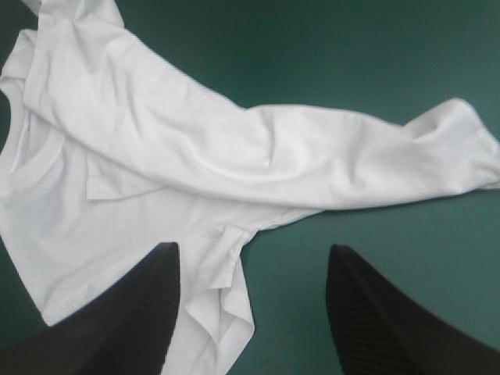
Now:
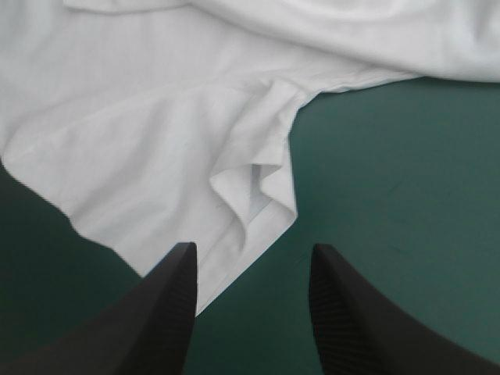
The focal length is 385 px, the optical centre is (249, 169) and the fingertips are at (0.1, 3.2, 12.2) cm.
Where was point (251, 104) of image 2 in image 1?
[212, 246]
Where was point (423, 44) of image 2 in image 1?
[319, 190]
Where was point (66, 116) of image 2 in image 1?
[87, 275]
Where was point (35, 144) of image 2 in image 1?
[65, 299]
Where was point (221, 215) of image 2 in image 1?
[199, 335]
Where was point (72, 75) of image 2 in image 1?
[91, 245]
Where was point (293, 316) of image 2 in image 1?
out of view
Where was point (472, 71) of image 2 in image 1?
[352, 202]
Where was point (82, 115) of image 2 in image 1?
[98, 272]
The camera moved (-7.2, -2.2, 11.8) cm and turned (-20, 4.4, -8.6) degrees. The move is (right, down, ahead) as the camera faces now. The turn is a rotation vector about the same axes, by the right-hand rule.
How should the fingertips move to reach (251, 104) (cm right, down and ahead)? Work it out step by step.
Match in image 1: (212, 246)
Lens distortion: small
With the camera's turn undone = (212, 246) rotated by (20, -4.4, 8.6) degrees = (181, 102)
Parallax in x = 181 - 251 = -70 px
Pixels from centre = 181 - 249 = -68 px
Depth = (focal length * move right - pixels from centre * move ahead) / parallax = (385 * (-7.2) - (-68) * 11.8) / (-70) = (-2772 - (-802.4)) / (-70) = -1969.6 / (-70) = 28.1 cm
Right of the camera = (x - centre x) * depth / focal length = (251 - 249) * 28.1 / 385 = 0.1 cm
Down from the camera = (y - centre y) * depth / focal length = (104 - 169) * 28.1 / 385 = -4.7 cm
Offset = (right, down, depth) - fingertips = (0.1, -4.7, 28.1) - (0.1, 3.2, 12.2) = (0.0, -7.9, 15.9) cm
Between the fingers? no
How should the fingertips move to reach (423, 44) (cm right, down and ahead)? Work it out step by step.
Match in image 1: (319, 190)
Lens distortion: small
With the camera's turn undone = (319, 190) rotated by (20, -4.4, 8.6) degrees = (297, 62)
Parallax in x = 297 - 423 = -126 px
Pixels from centre = 297 - 249 = 48 px
Depth = (focal length * move right - pixels from centre * move ahead) / parallax = (385 * (-7.2) - 48 * 11.8) / (-126) = (-2772 - 566.4) / (-126) = -3338.4 / (-126) = 26.5 cm
Right of the camera = (x - centre x) * depth / focal length = (423 - 249) * 26.5 / 385 = 12.0 cm
Down from the camera = (y - centre y) * depth / focal length = (44 - 169) * 26.5 / 385 = -8.6 cm
Offset = (right, down, depth) - fingertips = (12.0, -8.6, 26.5) - (0.1, 3.2, 12.2) = (11.9, -11.8, 14.3) cm
Between the fingers? no
